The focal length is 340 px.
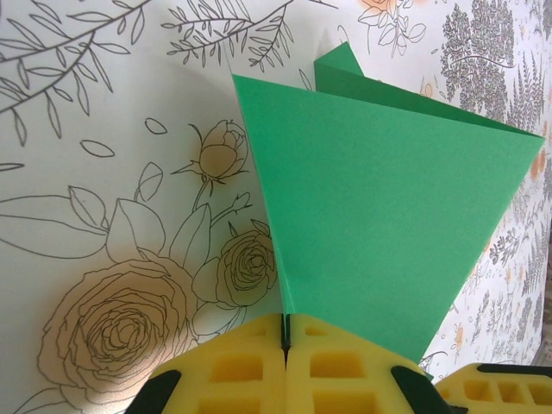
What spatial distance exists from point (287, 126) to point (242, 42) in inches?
1.38

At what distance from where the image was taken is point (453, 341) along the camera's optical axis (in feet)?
0.849

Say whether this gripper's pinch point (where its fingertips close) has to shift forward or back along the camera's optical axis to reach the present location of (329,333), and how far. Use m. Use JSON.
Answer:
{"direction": "back", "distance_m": 0.017}

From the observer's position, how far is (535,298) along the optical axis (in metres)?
0.474

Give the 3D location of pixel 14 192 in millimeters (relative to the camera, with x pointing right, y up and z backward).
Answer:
(-55, 3, -69)

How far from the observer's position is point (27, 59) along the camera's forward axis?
0.069 meters

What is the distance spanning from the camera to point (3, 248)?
2.72 inches

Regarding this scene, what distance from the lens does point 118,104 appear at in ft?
0.267

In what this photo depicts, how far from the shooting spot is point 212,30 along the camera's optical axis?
3.80 inches

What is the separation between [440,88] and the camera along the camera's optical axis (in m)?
0.202

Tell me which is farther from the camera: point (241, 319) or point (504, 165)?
point (241, 319)

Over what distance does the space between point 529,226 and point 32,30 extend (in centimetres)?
49.2

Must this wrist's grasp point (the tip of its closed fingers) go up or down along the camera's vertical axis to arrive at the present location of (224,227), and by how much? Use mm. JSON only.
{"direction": "up", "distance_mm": 28}

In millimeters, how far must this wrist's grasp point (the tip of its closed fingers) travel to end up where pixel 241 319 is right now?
25

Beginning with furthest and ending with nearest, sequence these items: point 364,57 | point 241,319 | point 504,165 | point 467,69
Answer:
point 467,69 → point 364,57 → point 241,319 → point 504,165

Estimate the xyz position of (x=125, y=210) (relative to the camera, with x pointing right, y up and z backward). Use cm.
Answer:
(-3.9, -0.1, -8.5)

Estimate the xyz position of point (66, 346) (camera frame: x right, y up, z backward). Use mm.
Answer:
(-50, -33, -79)

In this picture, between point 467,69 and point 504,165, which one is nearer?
point 504,165

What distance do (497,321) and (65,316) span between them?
1.296 ft

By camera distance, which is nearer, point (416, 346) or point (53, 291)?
point (53, 291)

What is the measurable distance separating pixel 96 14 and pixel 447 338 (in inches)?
11.03

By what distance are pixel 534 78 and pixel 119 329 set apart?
1.461 ft

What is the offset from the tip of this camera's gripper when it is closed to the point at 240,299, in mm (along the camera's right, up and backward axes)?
(-15, 3, -19)

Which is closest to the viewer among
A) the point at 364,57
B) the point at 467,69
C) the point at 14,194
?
the point at 14,194

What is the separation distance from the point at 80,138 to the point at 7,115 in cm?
1.4

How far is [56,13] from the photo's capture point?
71 millimetres

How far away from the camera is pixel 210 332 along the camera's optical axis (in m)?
0.106
